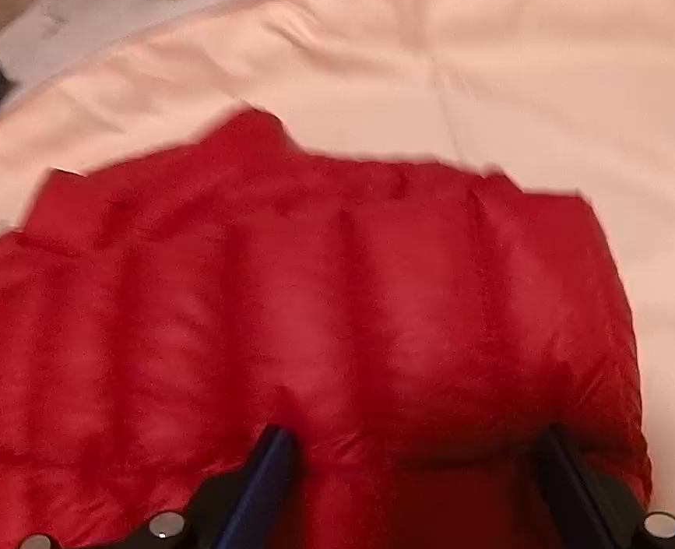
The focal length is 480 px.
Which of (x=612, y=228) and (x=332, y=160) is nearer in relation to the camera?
(x=612, y=228)

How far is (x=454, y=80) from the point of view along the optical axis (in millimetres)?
290

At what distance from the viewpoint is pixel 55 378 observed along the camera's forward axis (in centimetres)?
12.3

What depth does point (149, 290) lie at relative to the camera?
0.436ft

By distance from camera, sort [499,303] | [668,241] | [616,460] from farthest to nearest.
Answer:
[668,241]
[499,303]
[616,460]

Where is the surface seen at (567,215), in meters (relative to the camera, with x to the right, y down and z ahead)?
(0.064, -0.018, 0.123)

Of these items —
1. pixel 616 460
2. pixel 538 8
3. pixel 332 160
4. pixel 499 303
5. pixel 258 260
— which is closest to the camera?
pixel 616 460

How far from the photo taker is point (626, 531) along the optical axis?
0.061m

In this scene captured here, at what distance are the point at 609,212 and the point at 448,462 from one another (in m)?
0.149

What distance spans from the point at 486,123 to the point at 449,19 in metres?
0.118

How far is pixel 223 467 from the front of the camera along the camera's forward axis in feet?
0.338

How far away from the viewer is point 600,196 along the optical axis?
0.194 metres

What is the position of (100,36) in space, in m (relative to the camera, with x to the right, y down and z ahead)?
(-0.315, -0.305, 0.509)

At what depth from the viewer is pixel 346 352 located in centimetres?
11.0

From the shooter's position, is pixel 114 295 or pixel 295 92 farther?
pixel 295 92

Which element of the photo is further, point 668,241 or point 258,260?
point 668,241

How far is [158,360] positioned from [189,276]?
26mm

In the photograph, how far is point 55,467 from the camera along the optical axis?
10.9cm

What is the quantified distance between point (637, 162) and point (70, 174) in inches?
13.26

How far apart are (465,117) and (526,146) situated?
4.6cm

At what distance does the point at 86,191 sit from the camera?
26.4cm

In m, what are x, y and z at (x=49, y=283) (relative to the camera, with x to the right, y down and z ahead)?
(-0.105, 0.001, 0.151)

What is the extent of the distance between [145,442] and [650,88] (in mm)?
330
